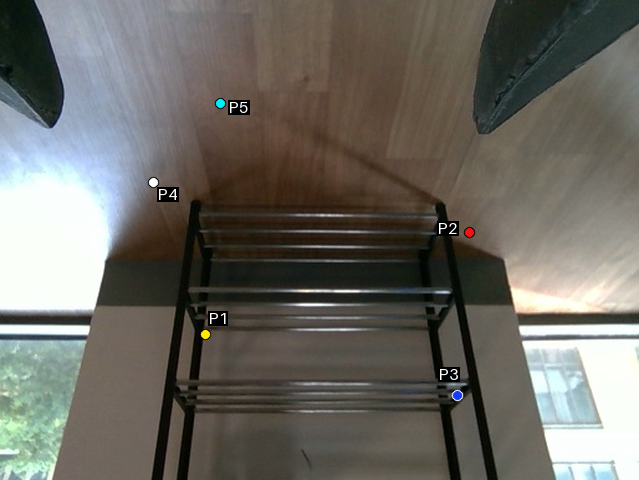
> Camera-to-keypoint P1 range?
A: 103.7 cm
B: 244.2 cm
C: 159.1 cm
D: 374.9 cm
A
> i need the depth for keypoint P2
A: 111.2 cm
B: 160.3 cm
A
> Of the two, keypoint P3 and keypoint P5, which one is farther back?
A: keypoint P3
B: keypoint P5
A
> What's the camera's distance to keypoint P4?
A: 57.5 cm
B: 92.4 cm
B
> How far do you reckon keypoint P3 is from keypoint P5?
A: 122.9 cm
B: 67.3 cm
B
